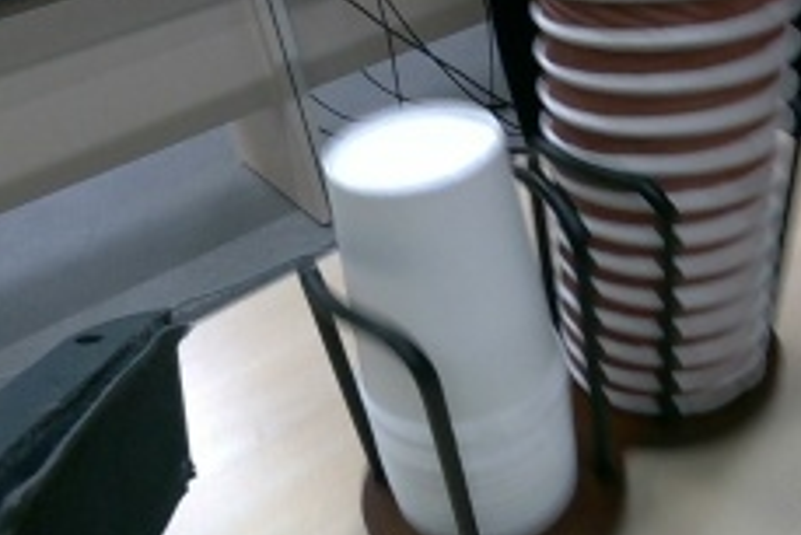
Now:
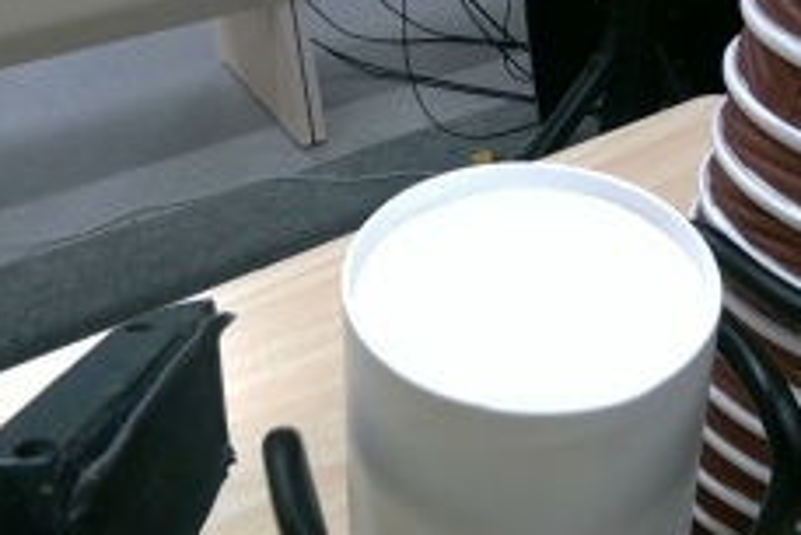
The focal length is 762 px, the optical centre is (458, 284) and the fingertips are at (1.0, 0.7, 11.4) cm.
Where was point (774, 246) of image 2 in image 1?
[577, 141]
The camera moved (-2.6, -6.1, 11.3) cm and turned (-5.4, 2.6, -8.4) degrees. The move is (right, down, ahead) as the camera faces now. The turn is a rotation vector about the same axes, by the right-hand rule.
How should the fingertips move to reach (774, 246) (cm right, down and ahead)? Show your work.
Match in image 1: (577, 141)
Lens distortion: small
Corrected for the turn = (577, 141) rotated by (5.4, -2.6, 8.4) degrees = (569, 83)
Parallax in x = 569 - 774 = -205 px
Pixels from centre = 569 - 458 = 111 px
Depth = (focal length × move right - pixels from centre × move ahead) / parallax = (762 × (-2.6) - 111 × 11.3) / (-205) = (-1981.2 - 1254.3) / (-205) = -3235.5 / (-205) = 15.8 cm
Right of the camera = (x - centre x) × depth / focal length = (774 - 458) × 15.8 / 762 = 6.6 cm
Down from the camera = (y - centre y) × depth / focal length = (246 - 284) × 15.8 / 762 = -0.8 cm
Offset = (right, down, depth) - fingertips = (6.6, -0.8, 15.8) - (1.0, 0.7, 11.4) = (5.6, -1.5, 4.4) cm
If I closed now, would that point be between the fingertips? no
